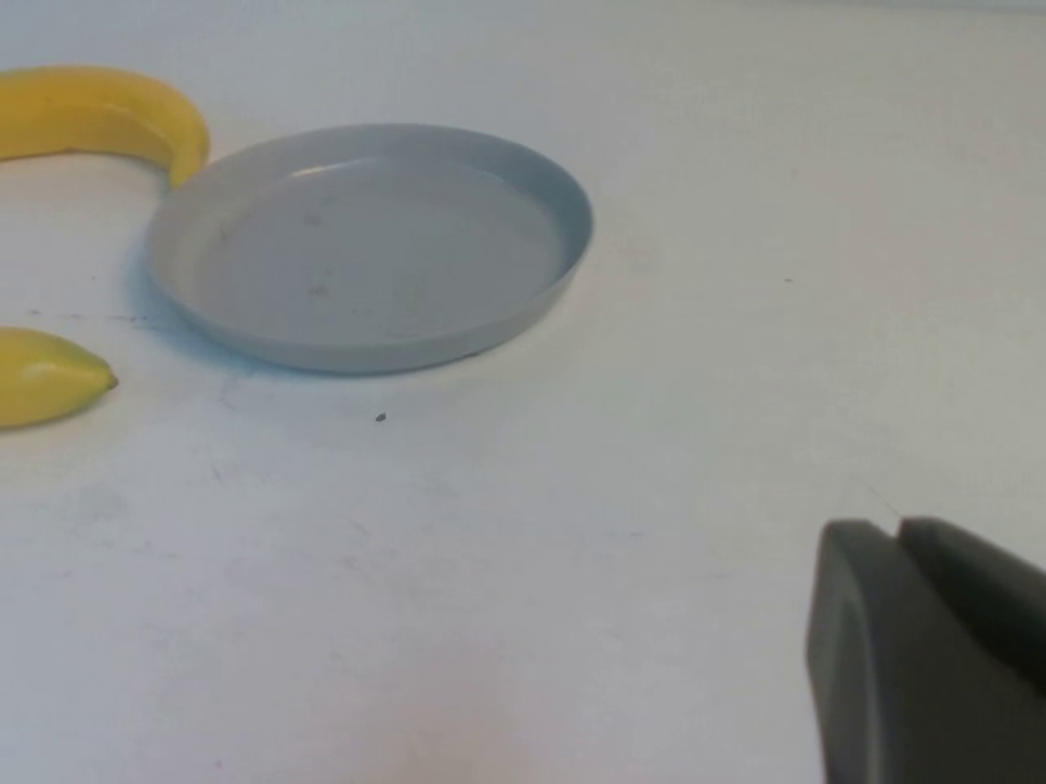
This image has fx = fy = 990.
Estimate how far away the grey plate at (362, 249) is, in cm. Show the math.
Physical size: about 19.0 cm
Edge pixels: (149, 248), (584, 248)
Apparent size = 584 - 149 = 435 px
Distance = focal length * physical size / apparent size = 990 * 19.0 / 435 = 43.2 cm
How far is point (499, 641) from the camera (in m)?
0.295
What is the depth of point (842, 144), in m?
0.558
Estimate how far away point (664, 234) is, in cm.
48.0
